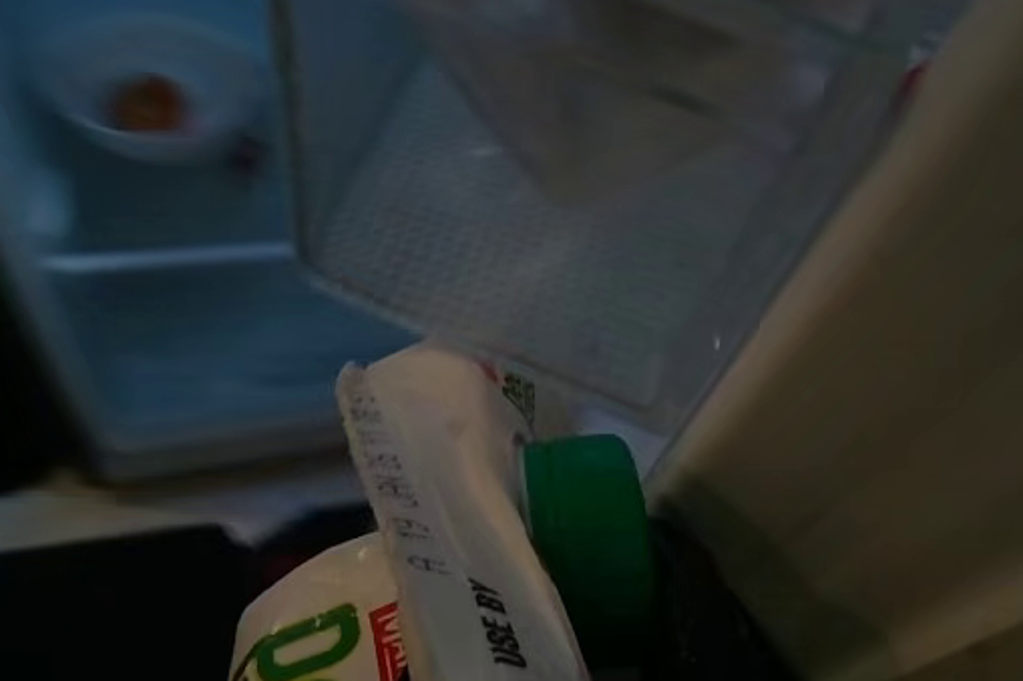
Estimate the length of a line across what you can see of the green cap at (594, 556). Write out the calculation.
Real size: about 2.4 cm
Edge pixels: (575, 436), (612, 667)
Size in the image = sqrt((612 - 575)^2 + (667 - 436)^2) = 234 px
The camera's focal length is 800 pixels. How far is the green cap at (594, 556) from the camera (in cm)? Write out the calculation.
Depth = focal length * real size / size in the image = 800 * 2.4 / 234 = 8.2 cm
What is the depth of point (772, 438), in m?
0.08
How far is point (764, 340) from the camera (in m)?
0.08
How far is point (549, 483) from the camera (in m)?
0.09
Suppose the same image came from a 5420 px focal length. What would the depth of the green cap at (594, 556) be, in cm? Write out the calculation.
Depth = focal length * real size / size in the image = 5420 * 2.4 / 234 = 55.6 cm
